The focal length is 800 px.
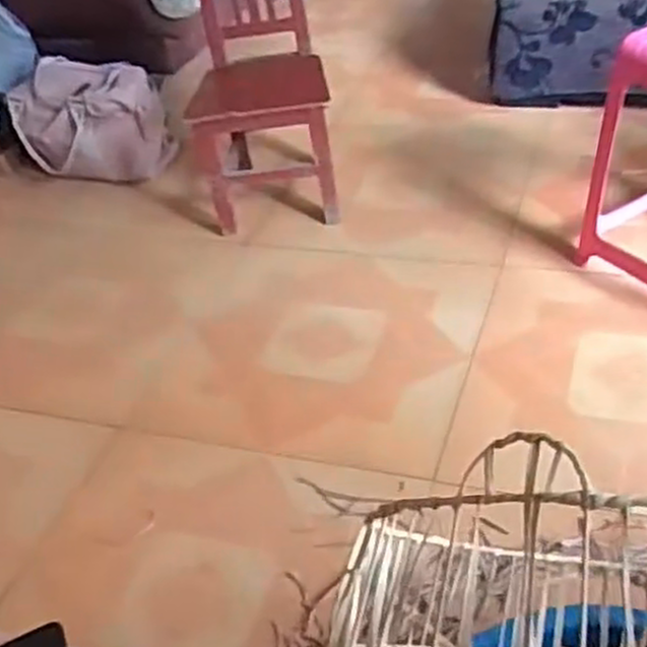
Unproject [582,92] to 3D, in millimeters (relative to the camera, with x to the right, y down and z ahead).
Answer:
(658, -579, 2034)

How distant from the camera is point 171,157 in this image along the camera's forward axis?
2.204 m

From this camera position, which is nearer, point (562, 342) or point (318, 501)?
point (318, 501)

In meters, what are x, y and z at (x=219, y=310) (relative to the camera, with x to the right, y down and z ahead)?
(-0.213, -0.024, 1.672)

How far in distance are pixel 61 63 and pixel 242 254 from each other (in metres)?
0.755

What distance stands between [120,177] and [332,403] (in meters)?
1.010

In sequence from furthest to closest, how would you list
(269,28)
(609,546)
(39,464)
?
1. (269,28)
2. (39,464)
3. (609,546)

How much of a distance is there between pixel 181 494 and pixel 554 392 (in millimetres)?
652

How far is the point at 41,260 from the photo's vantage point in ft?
6.228

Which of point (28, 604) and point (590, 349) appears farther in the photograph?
point (590, 349)

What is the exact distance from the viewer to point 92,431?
145.5 centimetres

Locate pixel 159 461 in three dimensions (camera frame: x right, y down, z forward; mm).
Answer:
(-279, 240, 1368)

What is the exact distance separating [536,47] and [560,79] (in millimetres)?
99

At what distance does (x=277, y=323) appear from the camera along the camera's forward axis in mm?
1634

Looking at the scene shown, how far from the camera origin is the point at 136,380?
1529 millimetres

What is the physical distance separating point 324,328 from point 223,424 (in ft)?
1.010

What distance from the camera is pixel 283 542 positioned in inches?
48.21

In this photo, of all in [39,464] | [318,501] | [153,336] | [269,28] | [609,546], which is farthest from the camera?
[269,28]

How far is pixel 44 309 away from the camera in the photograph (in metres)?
1.749

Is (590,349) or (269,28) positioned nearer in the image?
(590,349)

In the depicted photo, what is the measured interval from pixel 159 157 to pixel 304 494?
3.967ft

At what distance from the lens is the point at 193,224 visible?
6.358ft

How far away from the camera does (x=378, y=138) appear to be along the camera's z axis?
2077mm
